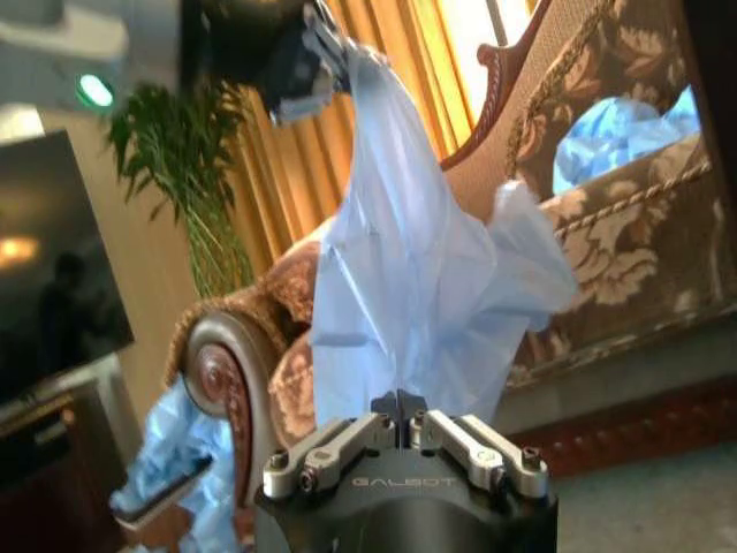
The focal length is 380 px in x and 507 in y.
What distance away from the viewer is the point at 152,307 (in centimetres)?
234.2

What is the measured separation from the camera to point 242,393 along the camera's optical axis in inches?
40.32

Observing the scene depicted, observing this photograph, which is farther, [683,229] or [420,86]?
[420,86]

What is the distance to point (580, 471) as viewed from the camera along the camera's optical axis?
0.74 meters

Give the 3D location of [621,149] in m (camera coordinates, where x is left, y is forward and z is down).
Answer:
(-0.574, 0.858, -0.234)

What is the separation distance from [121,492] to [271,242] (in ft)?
5.17

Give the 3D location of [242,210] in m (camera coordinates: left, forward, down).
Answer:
(0.958, 2.756, -0.408)

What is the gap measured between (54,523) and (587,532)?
2.14 m

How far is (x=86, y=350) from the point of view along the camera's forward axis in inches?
76.82

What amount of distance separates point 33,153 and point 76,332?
708 mm

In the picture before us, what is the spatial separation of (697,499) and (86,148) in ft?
9.05

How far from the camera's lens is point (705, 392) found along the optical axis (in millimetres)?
660

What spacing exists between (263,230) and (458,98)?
154.4cm

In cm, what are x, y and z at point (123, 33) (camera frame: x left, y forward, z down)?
(25.7, 38.3, -19.4)

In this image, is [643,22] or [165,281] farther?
[165,281]

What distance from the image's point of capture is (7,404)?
1729mm

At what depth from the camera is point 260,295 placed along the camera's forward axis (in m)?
1.08

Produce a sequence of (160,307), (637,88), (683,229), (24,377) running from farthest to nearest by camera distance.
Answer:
(160,307) > (24,377) > (637,88) > (683,229)

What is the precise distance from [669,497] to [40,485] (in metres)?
2.29

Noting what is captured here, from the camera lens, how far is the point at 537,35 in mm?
1483

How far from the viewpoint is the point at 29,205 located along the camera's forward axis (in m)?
1.85

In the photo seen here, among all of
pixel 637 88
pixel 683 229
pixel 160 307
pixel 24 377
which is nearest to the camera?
pixel 683 229
